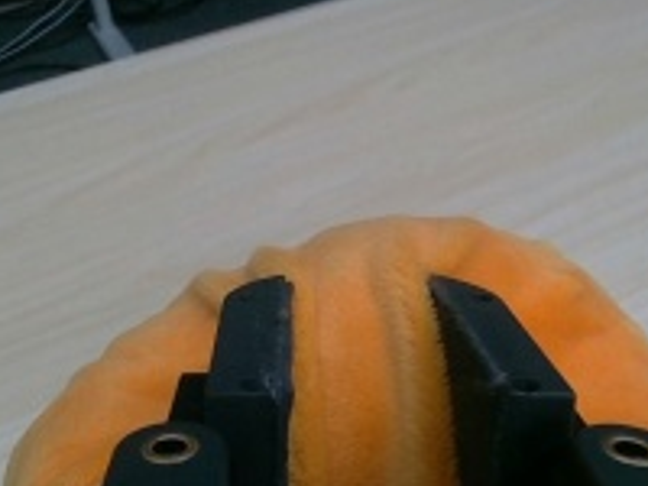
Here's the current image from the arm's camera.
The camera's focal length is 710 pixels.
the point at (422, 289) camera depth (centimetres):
11.4
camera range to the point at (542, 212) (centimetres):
30.1
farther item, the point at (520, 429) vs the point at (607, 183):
point at (607, 183)
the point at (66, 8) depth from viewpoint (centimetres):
199.2
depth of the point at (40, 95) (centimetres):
38.5
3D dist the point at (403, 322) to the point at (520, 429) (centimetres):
3.0
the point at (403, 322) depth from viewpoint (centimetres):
10.3
